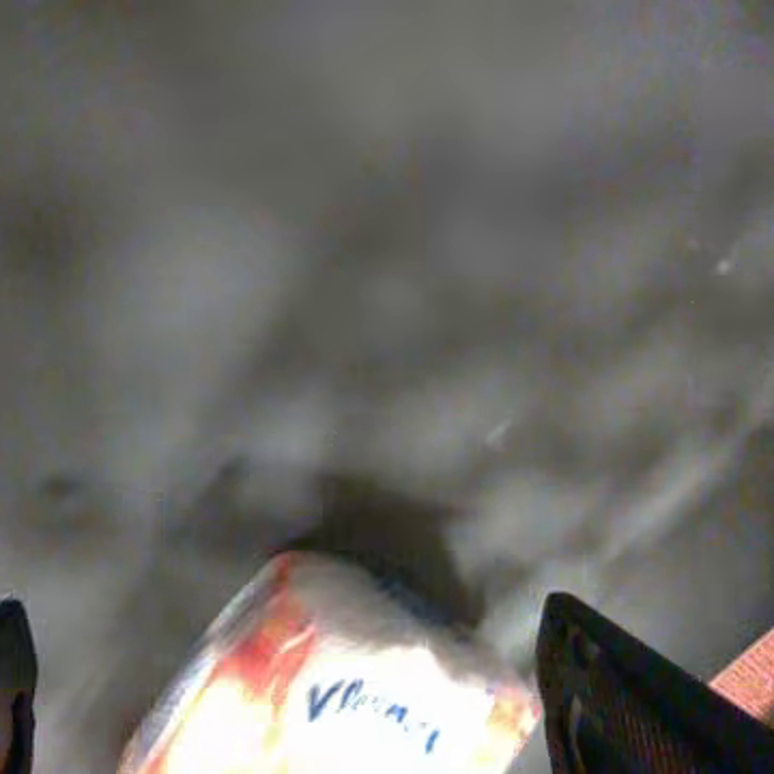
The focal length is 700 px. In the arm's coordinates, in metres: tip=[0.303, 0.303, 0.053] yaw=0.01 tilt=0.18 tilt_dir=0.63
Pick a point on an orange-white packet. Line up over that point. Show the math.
Orange-white packet: at (332, 689)
Going straight down, the gripper lands at: (256, 504)
Gap right in the picture: about 0.010 m
Gap up in the picture: about -0.022 m
Picture right, in the arm's axes = (cos(yaw), sin(yaw)) = (cos(0.01), sin(0.01)) = (1.000, 0.010)
Picture up, in the arm's axes = (-sin(yaw), cos(yaw)) = (-0.010, 1.000)
Move = gap right * picture right + gap up * picture up = 0.010 * (1.000, 0.010) + (-0.022) * (-0.010, 1.000) = (0.010, -0.022) m
Target = tip + move = (0.303, 0.303) + (0.010, -0.022) = (0.313, 0.281) m
Distance to move = sqrt(0.010^2 + (-0.022)^2) = 0.024 m
Already lined up (within 0.02 m)? 0.024 >= 0.02, so no
